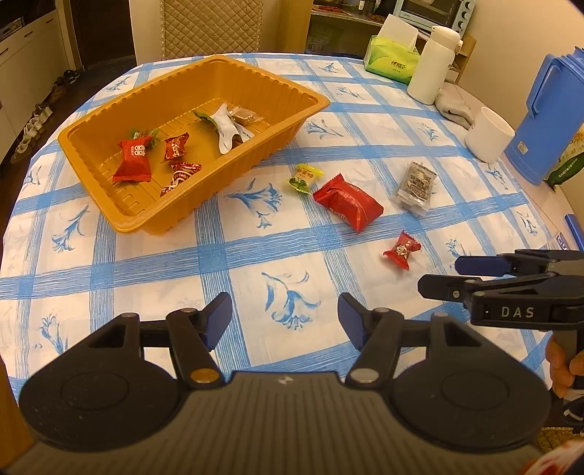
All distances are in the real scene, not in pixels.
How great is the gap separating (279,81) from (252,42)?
2.948ft

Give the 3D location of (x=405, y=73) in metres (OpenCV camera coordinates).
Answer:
(0.279, -0.366, 0.512)

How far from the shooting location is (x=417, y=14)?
83.2 cm

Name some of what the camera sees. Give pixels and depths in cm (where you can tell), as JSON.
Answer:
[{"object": "white wrapper", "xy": [228, 126], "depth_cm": 31.0}, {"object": "orange tray", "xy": [175, 204]}, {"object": "yellow-green candy", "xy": [304, 177], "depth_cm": 29.5}, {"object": "green tissue pack", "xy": [392, 58], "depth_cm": 49.4}, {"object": "small red candy", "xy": [401, 250], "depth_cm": 25.2}, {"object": "clear packet", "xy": [416, 188]}]

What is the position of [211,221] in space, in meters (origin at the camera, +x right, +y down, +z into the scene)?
(-0.073, -0.010, 0.263)

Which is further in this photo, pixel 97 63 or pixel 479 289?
pixel 97 63

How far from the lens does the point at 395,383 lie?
0.06 metres

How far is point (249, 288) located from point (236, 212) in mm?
82

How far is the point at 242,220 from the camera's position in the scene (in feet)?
0.88

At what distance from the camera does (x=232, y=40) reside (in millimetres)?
930

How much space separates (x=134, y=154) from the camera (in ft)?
0.88

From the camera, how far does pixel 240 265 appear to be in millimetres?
242

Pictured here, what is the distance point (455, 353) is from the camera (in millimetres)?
61

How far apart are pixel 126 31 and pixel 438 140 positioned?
116.60 inches

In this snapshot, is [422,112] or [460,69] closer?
[422,112]

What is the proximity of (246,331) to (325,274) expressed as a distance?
8.8 centimetres

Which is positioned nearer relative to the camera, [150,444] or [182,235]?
[150,444]

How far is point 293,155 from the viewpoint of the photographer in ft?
1.08
